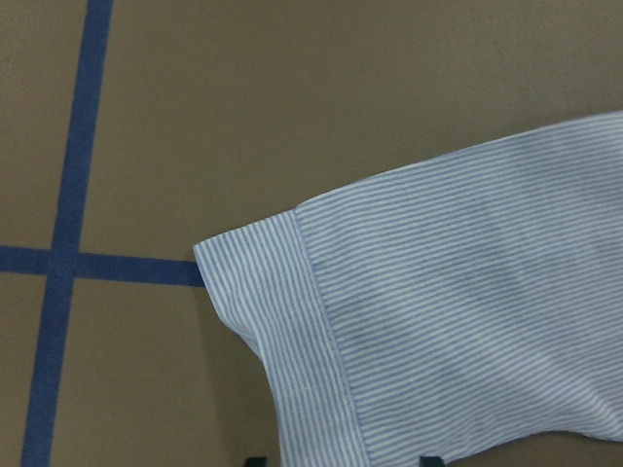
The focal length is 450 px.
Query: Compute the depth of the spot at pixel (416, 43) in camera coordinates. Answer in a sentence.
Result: The depth is 8.3 inches.
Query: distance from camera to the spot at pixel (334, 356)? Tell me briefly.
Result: Roughly 7.2 inches from the viewpoint.
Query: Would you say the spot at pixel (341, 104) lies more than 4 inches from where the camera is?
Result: Yes.
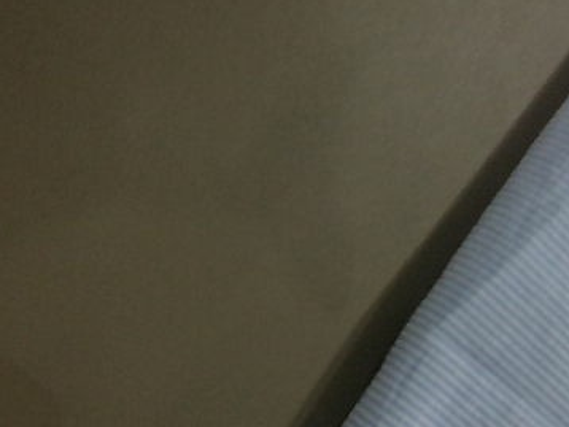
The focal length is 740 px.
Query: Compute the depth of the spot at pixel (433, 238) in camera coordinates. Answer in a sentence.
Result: The depth is 8.0 inches.
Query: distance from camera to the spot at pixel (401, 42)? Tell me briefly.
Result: Roughly 7.3 inches from the viewpoint.
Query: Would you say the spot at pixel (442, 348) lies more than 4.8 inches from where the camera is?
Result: Yes.
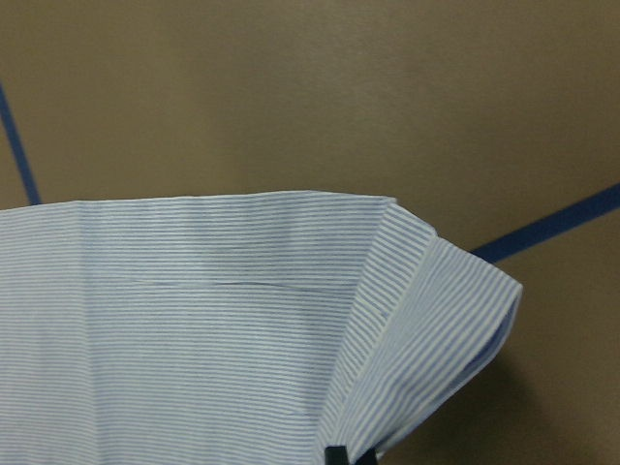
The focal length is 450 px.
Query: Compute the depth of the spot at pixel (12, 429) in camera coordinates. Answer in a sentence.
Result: The depth is 11.6 inches.
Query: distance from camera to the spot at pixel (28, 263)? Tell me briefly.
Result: Roughly 11.7 inches from the viewpoint.
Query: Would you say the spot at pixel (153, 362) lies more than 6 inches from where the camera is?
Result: Yes.
